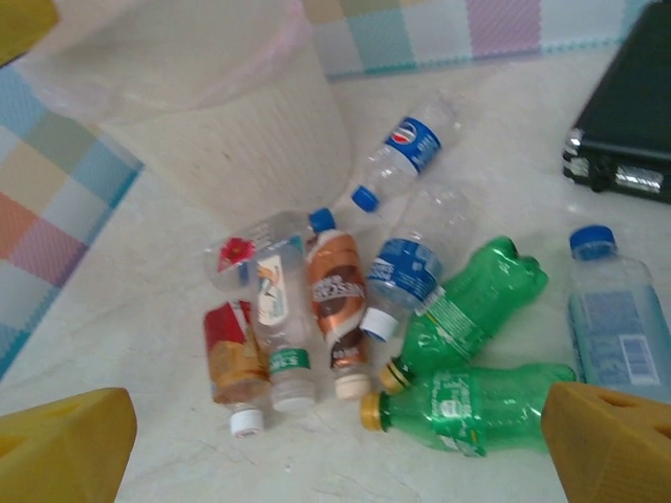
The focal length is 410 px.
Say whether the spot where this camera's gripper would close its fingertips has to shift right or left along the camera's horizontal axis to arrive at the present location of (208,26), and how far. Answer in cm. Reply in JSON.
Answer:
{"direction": "left", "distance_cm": 9.5}

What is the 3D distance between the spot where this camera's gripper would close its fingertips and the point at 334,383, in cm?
32.1

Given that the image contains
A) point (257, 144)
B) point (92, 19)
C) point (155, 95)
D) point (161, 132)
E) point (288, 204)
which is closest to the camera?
point (92, 19)

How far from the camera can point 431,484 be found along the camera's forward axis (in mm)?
325

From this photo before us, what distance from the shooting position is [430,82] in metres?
0.579

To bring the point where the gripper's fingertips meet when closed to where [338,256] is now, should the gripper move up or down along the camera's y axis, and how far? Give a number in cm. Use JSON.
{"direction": "up", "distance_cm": 3.2}

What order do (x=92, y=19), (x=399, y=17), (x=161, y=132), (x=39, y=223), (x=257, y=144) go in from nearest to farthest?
(x=92, y=19) → (x=161, y=132) → (x=257, y=144) → (x=399, y=17) → (x=39, y=223)

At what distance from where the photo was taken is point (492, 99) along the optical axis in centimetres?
51.6

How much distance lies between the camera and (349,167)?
0.535 metres

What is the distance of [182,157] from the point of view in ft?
1.322

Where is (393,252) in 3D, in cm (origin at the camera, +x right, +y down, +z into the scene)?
(5.8, -0.1, 37.7)

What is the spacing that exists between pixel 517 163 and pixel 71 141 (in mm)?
721

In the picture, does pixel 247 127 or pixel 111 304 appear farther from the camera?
pixel 111 304

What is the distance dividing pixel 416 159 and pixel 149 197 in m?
0.485

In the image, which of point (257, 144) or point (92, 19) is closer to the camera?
point (92, 19)

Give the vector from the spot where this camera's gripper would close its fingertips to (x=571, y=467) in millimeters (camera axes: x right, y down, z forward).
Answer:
(48, 9, -9)

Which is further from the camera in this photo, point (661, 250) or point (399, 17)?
point (399, 17)

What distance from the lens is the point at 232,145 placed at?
1.302 feet

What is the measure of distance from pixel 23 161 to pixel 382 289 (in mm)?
640

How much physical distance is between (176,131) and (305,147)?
136mm

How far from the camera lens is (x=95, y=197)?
0.767 meters

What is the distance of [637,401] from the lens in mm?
79

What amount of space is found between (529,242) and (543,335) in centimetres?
9.5

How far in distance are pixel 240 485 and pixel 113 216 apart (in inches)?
21.26

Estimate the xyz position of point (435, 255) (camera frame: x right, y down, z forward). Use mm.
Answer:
(96, 2, 377)

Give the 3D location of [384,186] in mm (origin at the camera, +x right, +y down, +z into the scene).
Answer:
(62, -77, 477)

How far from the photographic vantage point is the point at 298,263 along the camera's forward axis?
1.426 ft
